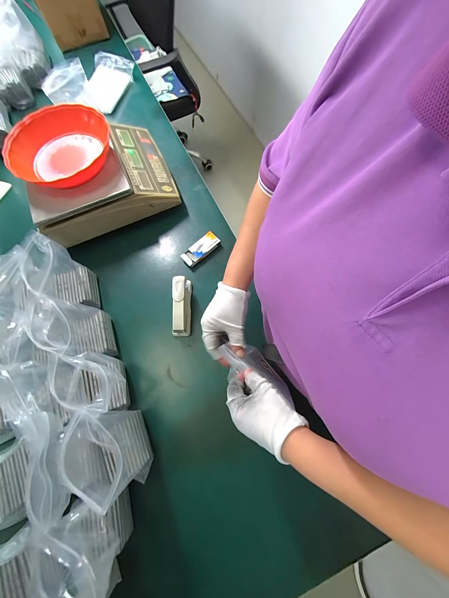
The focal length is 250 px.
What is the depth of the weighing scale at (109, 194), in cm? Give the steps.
Edge pixels: (30, 212), (164, 159)
Real size ≈ 34.9 cm
Apparent size = sqrt((164 - 30)^2 + (212 - 159)^2) = 144 px
Depth = focal length * real size / apparent size = 250 * 34.9 / 144 = 60.6 cm
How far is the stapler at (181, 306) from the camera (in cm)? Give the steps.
Edge pixels: (182, 276), (180, 336)
Real size ≈ 12.5 cm
Apparent size = sqrt((182 - 180)^2 + (336 - 276)^2) = 60 px
Depth = focal length * real size / apparent size = 250 * 12.5 / 60 = 52.1 cm
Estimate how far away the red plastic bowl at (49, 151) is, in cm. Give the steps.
Edge pixels: (3, 146), (110, 146)
Real size ≈ 22.6 cm
Apparent size = 110 - 3 = 107 px
Depth = focal length * real size / apparent size = 250 * 22.6 / 107 = 52.8 cm
